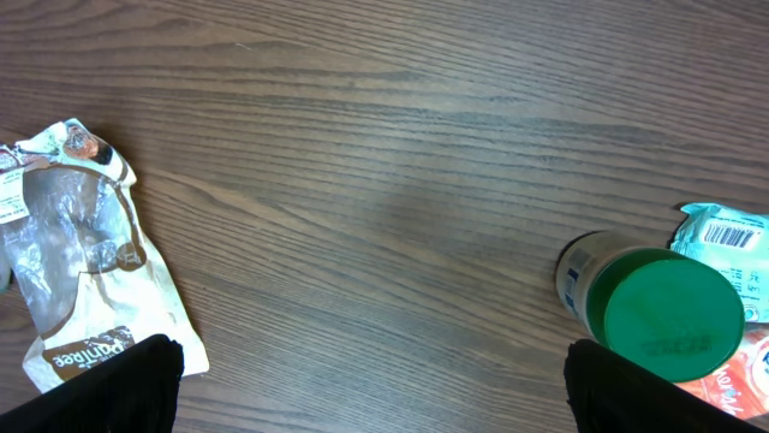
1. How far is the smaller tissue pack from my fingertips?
Looks like 26.5 centimeters.
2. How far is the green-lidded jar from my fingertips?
Looks like 17.1 centimeters.
